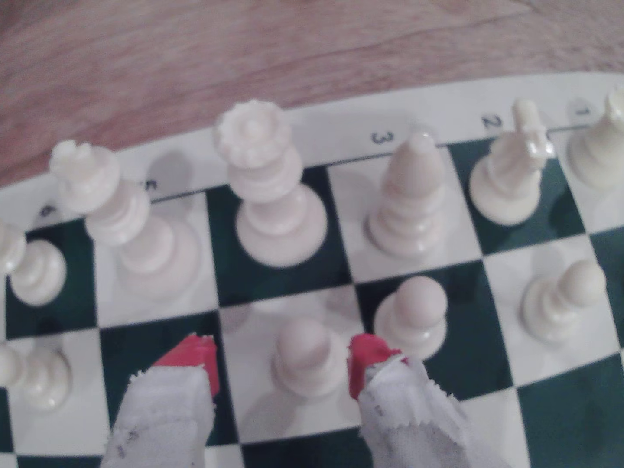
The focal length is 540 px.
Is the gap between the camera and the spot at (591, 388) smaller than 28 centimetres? Yep
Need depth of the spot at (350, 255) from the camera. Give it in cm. About 14.5 centimetres from the camera.
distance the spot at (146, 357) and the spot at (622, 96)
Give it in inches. Just about 6.1 inches.
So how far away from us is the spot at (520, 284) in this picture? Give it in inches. Looks like 5.4 inches.
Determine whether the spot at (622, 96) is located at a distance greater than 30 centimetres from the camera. Nope
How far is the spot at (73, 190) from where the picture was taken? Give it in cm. Somewhere near 9.9 centimetres.
